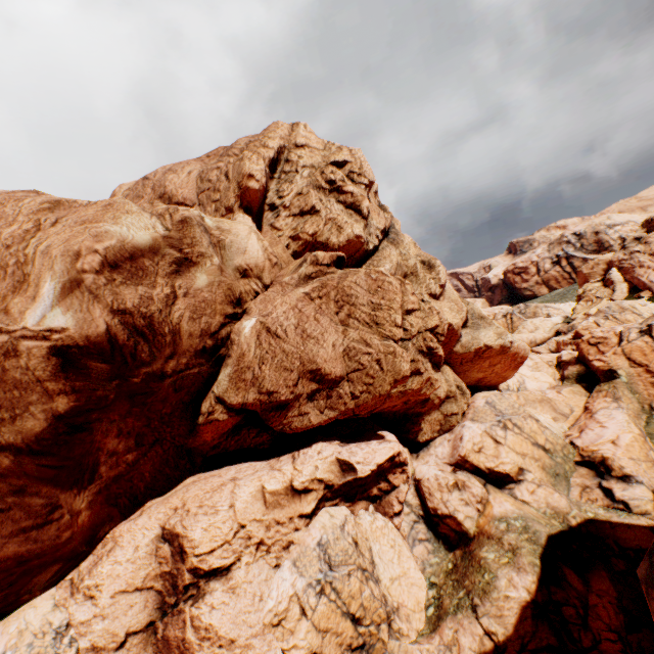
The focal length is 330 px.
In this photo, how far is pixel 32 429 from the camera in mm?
10102

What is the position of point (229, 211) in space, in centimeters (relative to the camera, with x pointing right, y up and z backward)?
(-626, 744, -2097)

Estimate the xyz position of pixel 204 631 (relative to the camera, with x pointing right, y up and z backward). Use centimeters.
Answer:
(-440, -1096, -1179)

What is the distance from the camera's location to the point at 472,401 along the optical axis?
24.4 m

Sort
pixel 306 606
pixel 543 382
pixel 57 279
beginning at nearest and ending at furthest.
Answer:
pixel 57 279
pixel 306 606
pixel 543 382

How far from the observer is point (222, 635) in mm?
11867

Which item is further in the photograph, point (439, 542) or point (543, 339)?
point (543, 339)

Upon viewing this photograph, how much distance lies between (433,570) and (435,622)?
2475mm

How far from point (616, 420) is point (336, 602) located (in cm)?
2182

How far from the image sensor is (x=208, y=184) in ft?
73.4

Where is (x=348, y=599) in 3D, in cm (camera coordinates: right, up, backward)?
(98, -1212, -1455)

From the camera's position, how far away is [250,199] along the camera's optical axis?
68.9 ft

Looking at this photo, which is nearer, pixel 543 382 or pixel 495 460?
pixel 495 460

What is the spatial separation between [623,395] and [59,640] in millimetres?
34146

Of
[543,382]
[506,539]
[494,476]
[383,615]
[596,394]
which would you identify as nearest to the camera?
[383,615]

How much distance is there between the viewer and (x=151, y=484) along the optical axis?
16.3 meters

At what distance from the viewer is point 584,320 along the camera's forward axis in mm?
37469

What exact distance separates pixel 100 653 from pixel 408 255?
25.1 m

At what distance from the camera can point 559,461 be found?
20.8 meters

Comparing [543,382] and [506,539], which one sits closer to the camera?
[506,539]

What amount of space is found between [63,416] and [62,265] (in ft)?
15.9

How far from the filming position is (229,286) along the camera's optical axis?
672 inches

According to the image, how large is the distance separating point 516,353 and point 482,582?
48.5ft
